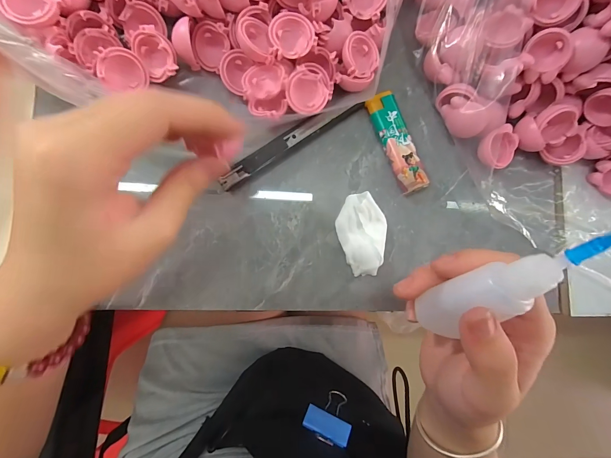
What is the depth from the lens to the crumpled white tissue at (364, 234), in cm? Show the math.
Edge pixels: (354, 193), (373, 275)
Physical size across the view ≈ 6.3 cm
Size in pixels = √((373 - 354)² + (275 - 193)²) = 84 px
Focal length ≈ 300 px
Distance = focal length × physical size / size in pixels = 300 × 6.3 / 84 = 22.5 cm
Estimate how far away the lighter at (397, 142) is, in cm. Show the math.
Edge pixels: (377, 94), (417, 190)
Physical size across the view ≈ 8.0 cm
Size in pixels = √((417 - 377)² + (190 - 94)²) = 104 px
Distance = focal length × physical size / size in pixels = 300 × 8.0 / 104 = 23.1 cm
